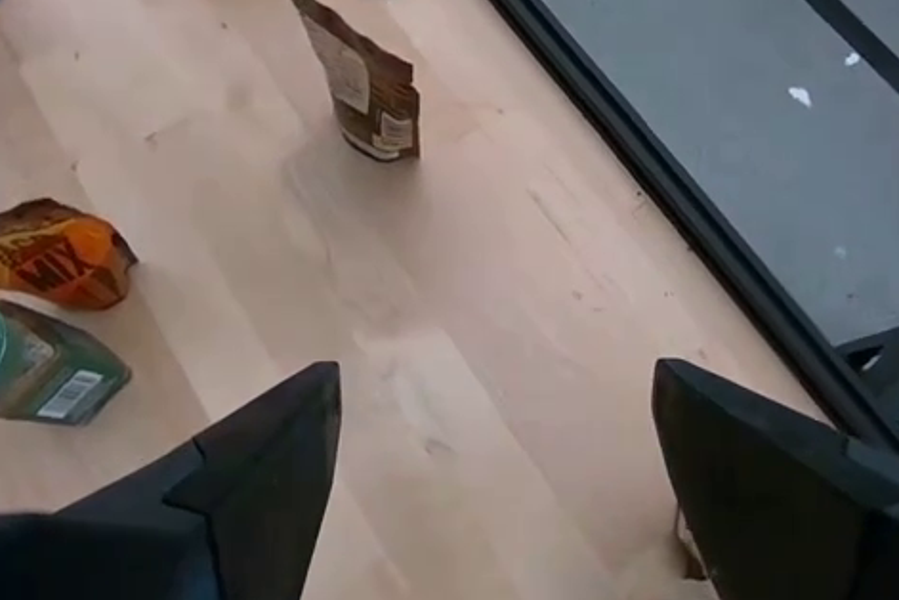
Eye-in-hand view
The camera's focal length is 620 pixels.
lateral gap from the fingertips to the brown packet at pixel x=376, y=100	4.4cm to the left.
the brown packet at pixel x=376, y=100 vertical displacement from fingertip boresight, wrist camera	2.7cm up.
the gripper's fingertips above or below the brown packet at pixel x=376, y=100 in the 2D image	Below.
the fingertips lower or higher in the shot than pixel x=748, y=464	Higher.
